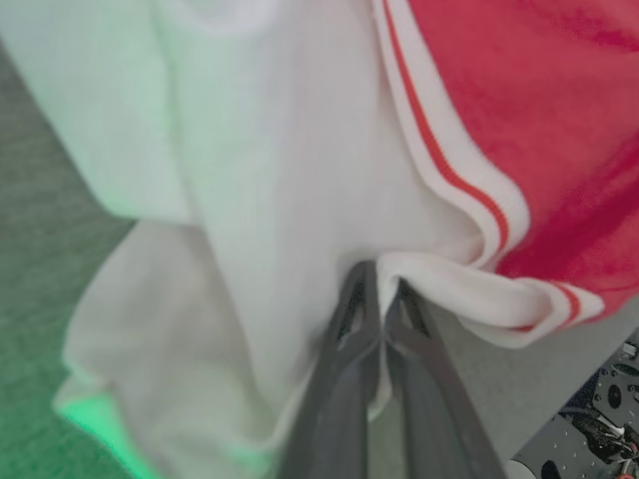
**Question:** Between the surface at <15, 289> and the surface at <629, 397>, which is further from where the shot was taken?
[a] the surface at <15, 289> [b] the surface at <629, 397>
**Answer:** [b]

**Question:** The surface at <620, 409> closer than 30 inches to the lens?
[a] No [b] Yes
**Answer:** [b]

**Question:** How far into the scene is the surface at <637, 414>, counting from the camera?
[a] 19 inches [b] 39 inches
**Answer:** [a]

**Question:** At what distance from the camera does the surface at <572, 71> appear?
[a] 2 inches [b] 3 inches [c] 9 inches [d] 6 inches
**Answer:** [d]

